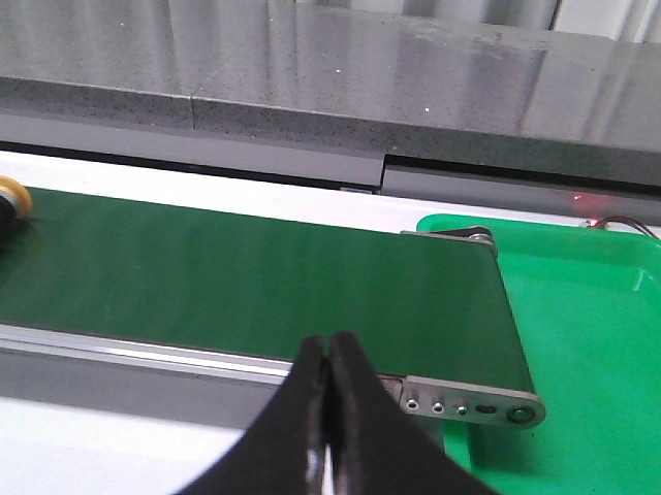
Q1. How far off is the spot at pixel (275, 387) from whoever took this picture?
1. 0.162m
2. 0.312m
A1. 2. 0.312m

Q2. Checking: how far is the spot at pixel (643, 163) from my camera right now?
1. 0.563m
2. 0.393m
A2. 1. 0.563m

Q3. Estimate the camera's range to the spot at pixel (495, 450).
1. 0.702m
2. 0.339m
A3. 2. 0.339m

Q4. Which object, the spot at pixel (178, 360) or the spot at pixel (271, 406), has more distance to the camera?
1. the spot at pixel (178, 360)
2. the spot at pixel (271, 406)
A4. 1. the spot at pixel (178, 360)

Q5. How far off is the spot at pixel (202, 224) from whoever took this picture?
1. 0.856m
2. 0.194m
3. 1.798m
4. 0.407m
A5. 4. 0.407m

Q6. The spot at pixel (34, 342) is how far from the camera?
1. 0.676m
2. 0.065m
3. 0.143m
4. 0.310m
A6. 4. 0.310m

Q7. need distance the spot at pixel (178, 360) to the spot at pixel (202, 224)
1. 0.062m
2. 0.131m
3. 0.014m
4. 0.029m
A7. 2. 0.131m

